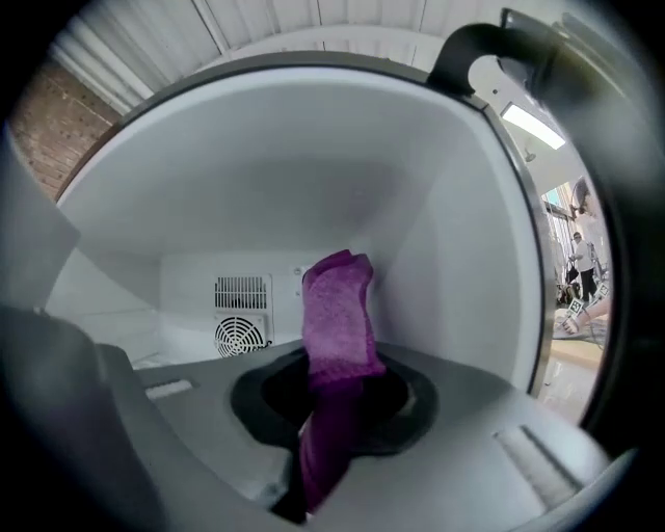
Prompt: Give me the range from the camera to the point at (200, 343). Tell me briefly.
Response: It's 184 mm away.

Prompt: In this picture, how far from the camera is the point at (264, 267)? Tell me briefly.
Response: I'd estimate 209 mm.

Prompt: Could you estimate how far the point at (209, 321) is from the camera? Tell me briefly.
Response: That's 191 mm.

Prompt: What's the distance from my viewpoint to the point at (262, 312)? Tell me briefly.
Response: 201 mm or so.

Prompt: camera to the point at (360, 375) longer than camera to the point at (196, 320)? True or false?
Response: False

